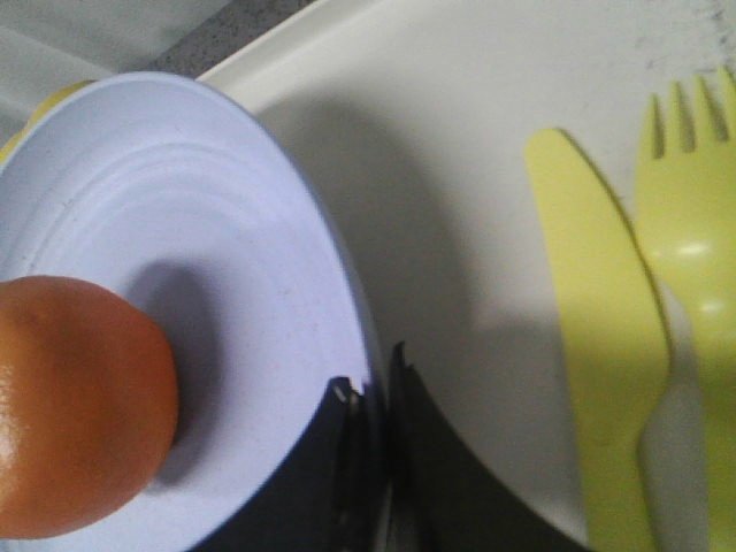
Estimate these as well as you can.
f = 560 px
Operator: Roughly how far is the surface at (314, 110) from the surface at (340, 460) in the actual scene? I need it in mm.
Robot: Roughly 174 millimetres in a straight line.
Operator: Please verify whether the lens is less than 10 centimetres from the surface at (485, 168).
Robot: No.
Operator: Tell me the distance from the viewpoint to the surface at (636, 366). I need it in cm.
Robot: 12.4 centimetres.
